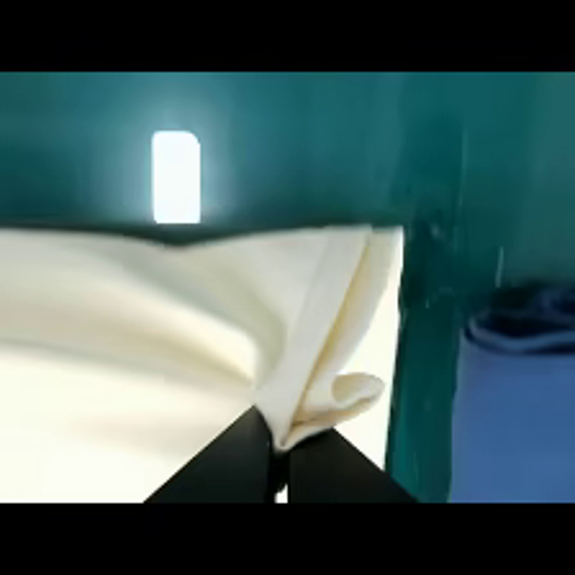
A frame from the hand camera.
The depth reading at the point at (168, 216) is 10.3 inches.
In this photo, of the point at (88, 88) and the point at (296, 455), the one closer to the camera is the point at (296, 455).
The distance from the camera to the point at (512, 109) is 8.8 inches.
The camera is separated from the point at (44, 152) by 10.4 inches.
